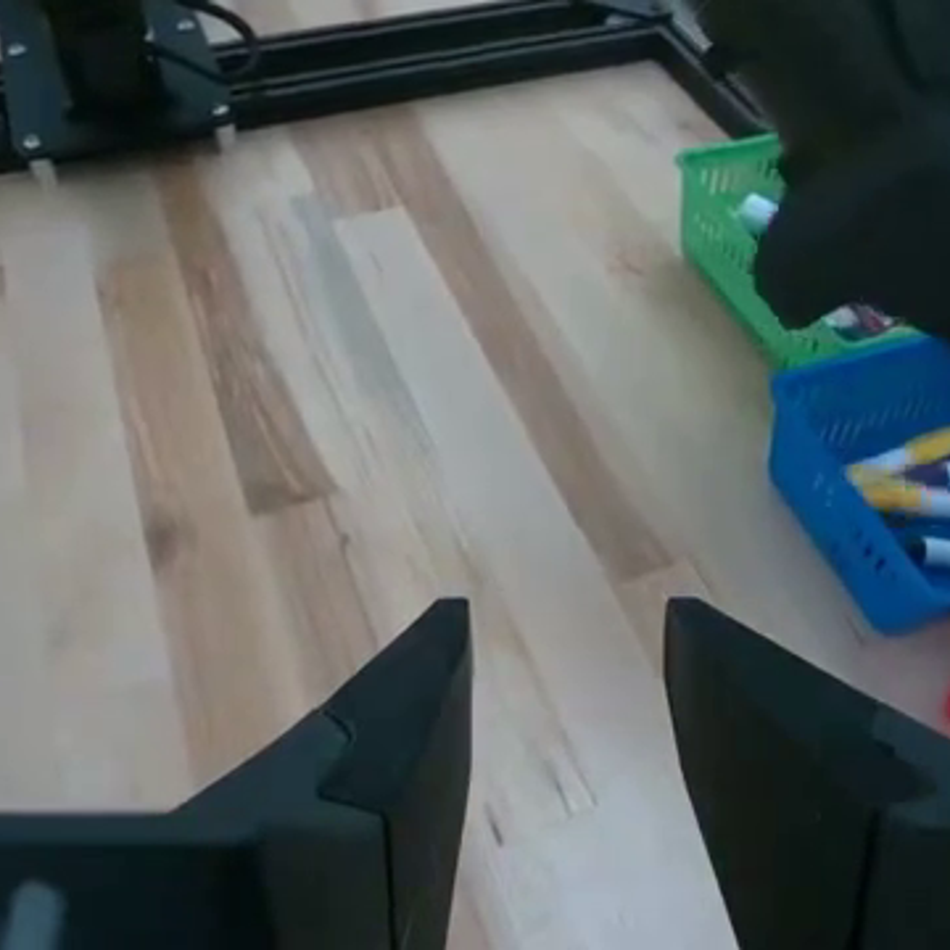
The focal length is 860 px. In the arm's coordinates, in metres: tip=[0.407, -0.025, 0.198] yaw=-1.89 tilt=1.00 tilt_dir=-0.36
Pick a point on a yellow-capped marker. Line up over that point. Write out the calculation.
Yellow-capped marker: pixel (938, 444)
Spot straight below the gripper: (474, 925)
Offset right in the picture ≈ 0.212 m
Offset up in the picture ≈ 0.200 m
Picture right, in the arm's axes = (cos(yaw), sin(yaw)) = (cos(-1.89), sin(-1.89)) = (-0.314, -0.949)
Picture up, in the arm's axes = (-sin(yaw), cos(yaw)) = (0.949, -0.314)
Move = offset right * picture right + offset up * picture up = 0.212 * (-0.314, -0.949) + 0.200 * (0.949, -0.314) = (0.123, -0.264) m
New position = tip + move = (0.407, -0.025) + (0.123, -0.264) = (0.530, -0.289) m
Length of the move = sqrt(0.123^2 + (-0.264)^2) = 0.291 m
Already lined up (within 0.02 m)? 0.291 >= 0.02, so no
